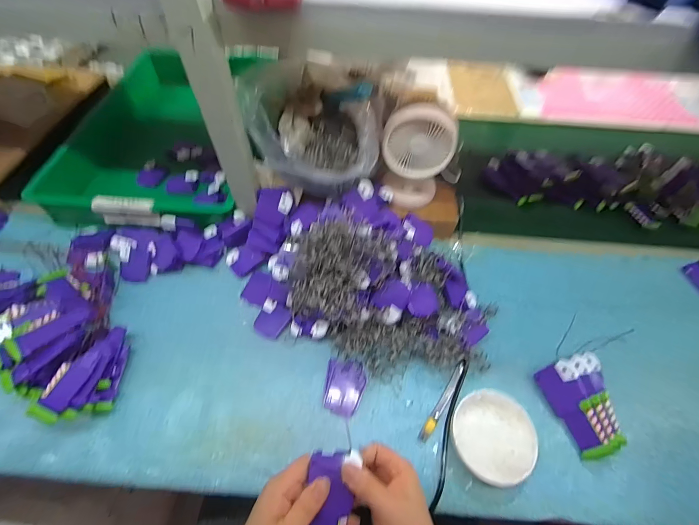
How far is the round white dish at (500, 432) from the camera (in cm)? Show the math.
Opposite edges: (495, 389), (495, 487)
True size across the view ≈ 13.0 cm
Size in pixels = 487 - 389 = 98 px
Focal length ≈ 330 px
Distance = focal length × true size / size in pixels = 330 × 13.0 / 98 = 43.8 cm
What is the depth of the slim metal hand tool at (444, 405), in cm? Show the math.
Opposite edges: (465, 361), (421, 441)
True size across the view ≈ 13.0 cm
Size in pixels = √((465 - 421)² + (441 - 361)²) = 91 px
Distance = focal length × true size / size in pixels = 330 × 13.0 / 91 = 47.1 cm
